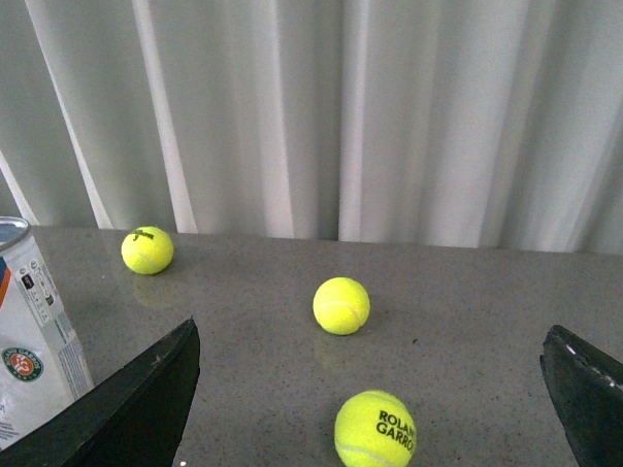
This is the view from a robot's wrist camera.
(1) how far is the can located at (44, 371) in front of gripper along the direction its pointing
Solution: 126 mm
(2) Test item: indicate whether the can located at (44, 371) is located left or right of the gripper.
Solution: Left
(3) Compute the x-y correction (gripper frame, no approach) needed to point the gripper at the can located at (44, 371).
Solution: Left by 210 mm and down by 153 mm
